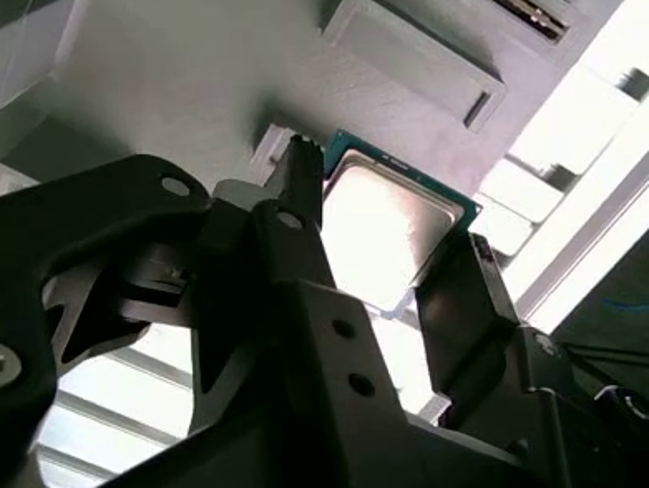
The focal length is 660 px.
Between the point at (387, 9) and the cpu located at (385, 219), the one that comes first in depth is the cpu located at (385, 219).
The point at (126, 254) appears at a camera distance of 10.3 cm.
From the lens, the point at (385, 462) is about 7.2 cm away.
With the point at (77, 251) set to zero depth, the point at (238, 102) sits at 13.1 cm.
